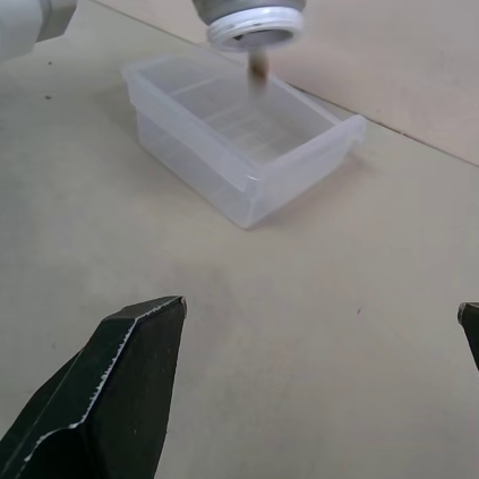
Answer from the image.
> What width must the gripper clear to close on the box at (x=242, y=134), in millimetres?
117 millimetres
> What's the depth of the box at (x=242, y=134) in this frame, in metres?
0.276 metres
